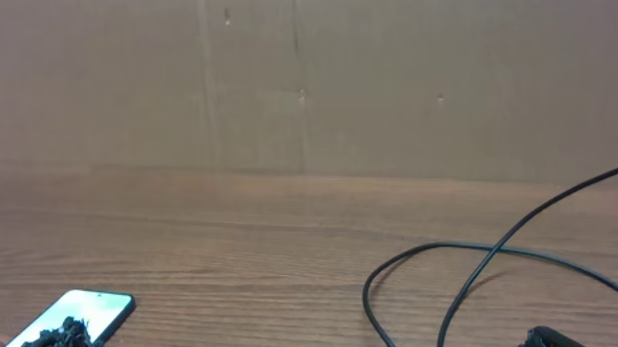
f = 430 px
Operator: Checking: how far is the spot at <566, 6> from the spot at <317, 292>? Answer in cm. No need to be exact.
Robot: 44 cm
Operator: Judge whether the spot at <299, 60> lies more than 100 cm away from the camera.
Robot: no
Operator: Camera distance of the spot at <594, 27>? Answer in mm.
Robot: 503 mm
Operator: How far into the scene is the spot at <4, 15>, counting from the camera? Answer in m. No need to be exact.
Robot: 0.69 m
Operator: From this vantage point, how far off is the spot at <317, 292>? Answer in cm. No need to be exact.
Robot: 40 cm
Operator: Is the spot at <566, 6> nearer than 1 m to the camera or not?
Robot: yes
